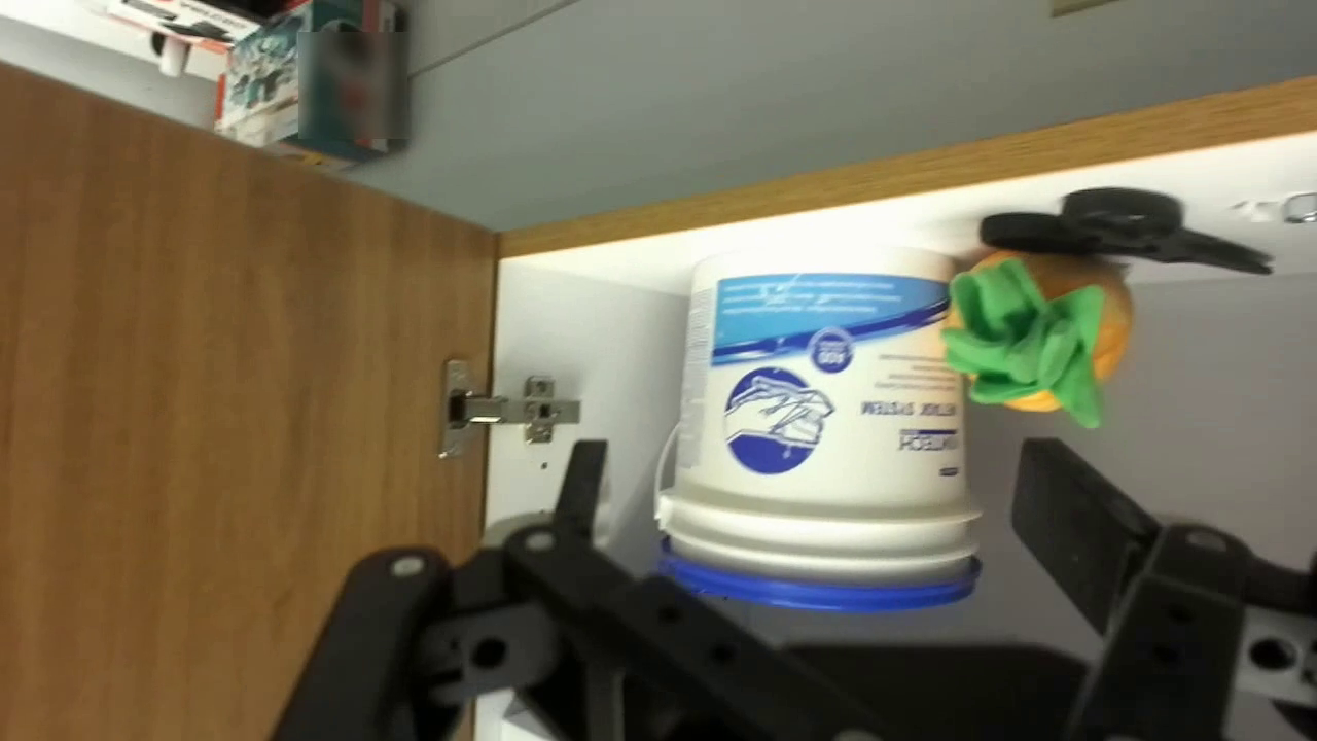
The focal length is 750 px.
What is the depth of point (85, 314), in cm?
27.5
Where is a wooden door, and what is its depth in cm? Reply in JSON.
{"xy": [226, 412], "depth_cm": 31.9}
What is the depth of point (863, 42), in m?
0.712
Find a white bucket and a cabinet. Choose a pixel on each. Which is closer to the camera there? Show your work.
White bucket: pixel (839, 422), depth ≈ 38.9 cm
Cabinet: pixel (876, 185), depth ≈ 31.9 cm
Compare the depths: 31.9 < 38.9
Closer: cabinet
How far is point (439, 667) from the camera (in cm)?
11.0
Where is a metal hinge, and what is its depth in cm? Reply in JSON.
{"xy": [541, 409], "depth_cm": 49.2}
